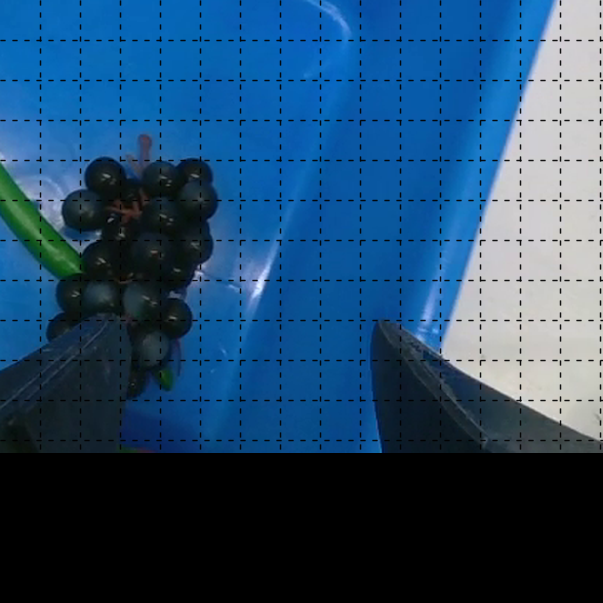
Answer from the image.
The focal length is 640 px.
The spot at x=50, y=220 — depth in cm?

approx. 29.6 centimeters

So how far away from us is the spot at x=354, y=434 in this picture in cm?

approx. 22.0 centimeters

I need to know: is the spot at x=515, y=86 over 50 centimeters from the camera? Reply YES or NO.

NO

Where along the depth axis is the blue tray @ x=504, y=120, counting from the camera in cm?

approx. 23.8 centimeters

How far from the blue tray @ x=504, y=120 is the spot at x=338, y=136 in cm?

approx. 11.0 centimeters

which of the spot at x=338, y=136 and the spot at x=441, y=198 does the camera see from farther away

the spot at x=338, y=136

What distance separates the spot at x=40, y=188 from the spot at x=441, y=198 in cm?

approx. 18.5 centimeters

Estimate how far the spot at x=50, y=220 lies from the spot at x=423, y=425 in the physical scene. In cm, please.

approx. 24.4 centimeters

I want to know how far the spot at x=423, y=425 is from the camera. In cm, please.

approx. 9.7 centimeters

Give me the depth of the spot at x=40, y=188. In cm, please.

approx. 29.6 centimeters

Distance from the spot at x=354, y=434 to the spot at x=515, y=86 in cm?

approx. 13.8 centimeters

